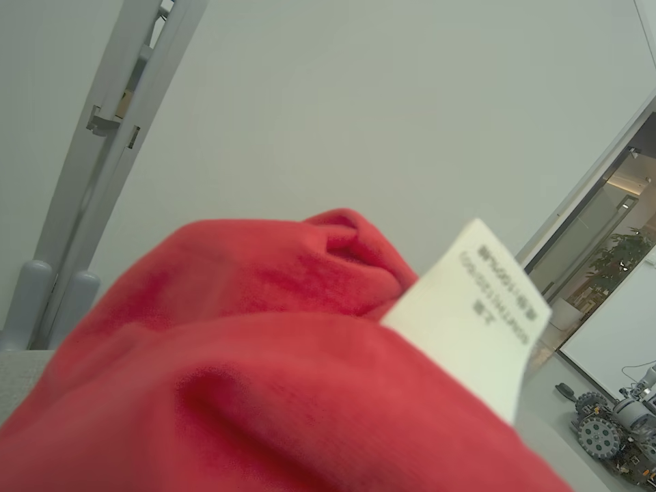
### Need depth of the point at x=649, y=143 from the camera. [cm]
330.5 centimetres

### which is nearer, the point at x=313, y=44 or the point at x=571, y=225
The point at x=313, y=44

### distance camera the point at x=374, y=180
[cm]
69.0 centimetres

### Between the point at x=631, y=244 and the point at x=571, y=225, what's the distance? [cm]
62.1 centimetres

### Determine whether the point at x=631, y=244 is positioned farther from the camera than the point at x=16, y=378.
Yes

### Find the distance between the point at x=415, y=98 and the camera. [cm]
62.5 centimetres

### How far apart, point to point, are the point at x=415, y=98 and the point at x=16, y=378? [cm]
67.1 centimetres

